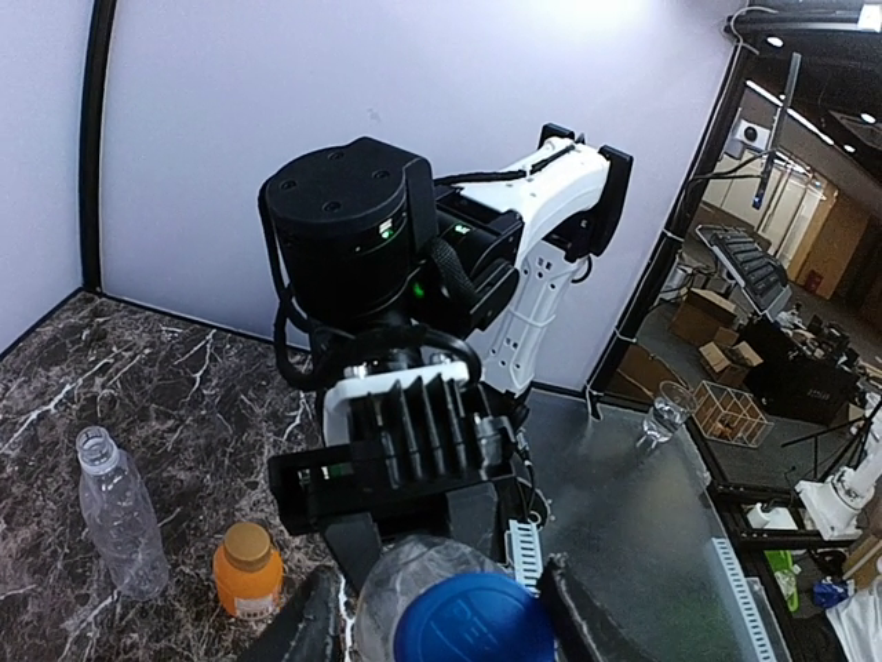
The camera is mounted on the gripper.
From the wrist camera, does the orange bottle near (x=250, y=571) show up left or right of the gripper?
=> Left for the orange bottle near (x=250, y=571).
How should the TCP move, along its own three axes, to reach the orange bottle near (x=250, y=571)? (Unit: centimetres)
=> Shift 15.1cm left, 22.8cm down and 16.4cm forward.
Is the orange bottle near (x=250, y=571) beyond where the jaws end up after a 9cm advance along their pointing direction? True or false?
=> True.
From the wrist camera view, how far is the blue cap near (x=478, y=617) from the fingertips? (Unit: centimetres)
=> roughly 1.8cm
